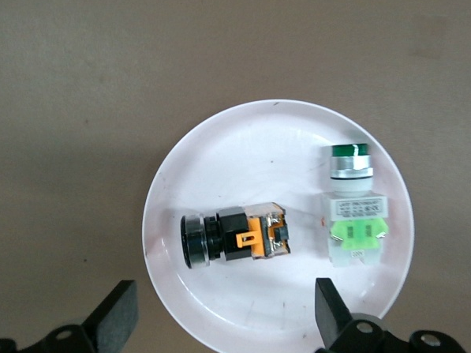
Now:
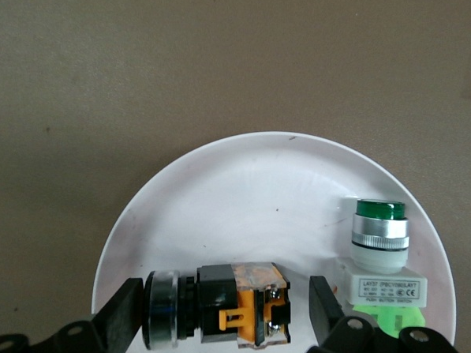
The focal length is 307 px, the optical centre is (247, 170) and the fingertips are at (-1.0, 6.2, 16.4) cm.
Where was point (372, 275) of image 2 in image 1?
[346, 198]
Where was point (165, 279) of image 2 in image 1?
[194, 219]
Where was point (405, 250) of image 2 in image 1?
[370, 178]
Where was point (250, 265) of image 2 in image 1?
[256, 205]
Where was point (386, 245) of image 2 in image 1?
[354, 175]
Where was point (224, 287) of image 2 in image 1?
[238, 218]
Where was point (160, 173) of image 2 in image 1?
[178, 143]
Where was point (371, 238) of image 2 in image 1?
[343, 171]
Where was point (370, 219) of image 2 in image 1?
[341, 158]
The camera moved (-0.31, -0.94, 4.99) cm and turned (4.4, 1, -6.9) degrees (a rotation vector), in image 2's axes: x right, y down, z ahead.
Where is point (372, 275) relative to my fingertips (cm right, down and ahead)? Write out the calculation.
Same point in image 1: (346, 198)
Lens distortion: small
Without the rotation = (346, 198) rotated by (-4.4, -1, 6.9) degrees = (336, 233)
Parallax in y = 233 - 275 = -42 px
Pixels from centre = 233 - 170 = 63 px
Depth = (focal length * move down - pixels from centre * move ahead) / parallax = (307 * (-0.94) - 63 * 4.99) / (-42) = (-288.58 - 314.37) / (-42) = -602.95 / (-42) = 14.4 cm
Right of the camera = (x - centre x) * depth / focal length = (372 - 247) * 14.4 / 307 = 5.9 cm
Down from the camera = (y - centre y) * depth / focal length = (275 - 170) * 14.4 / 307 = 4.9 cm
From the fingertips = (right, down, depth) - fingertips = (5.9, 4.9, 14.4) - (-1.0, 6.2, 16.4) = (6.9, -1.3, -2.0) cm
Would the fingertips close on that exact spot? no
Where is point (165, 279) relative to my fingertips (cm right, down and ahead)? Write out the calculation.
Same point in image 1: (194, 219)
Lens distortion: small
Without the rotation = (194, 219) rotated by (-4.4, -1, 6.9) degrees = (181, 236)
Parallax in y = 236 - 279 = -43 px
Pixels from centre = 236 - 170 = 66 px
Depth = (focal length * move down - pixels from centre * move ahead) / parallax = (307 * (-0.94) - 66 * 4.99) / (-43) = (-288.58 - 329.34) / (-43) = -617.92 / (-43) = 14.4 cm
Right of the camera = (x - centre x) * depth / focal length = (165 - 247) * 14.4 / 307 = -3.8 cm
Down from the camera = (y - centre y) * depth / focal length = (279 - 170) * 14.4 / 307 = 5.1 cm
From the fingertips = (right, down, depth) - fingertips = (-3.8, 5.1, 14.4) - (-1.0, 6.2, 16.4) = (-2.8, -1.1, -2.0) cm
Would the fingertips close on that exact spot? maybe
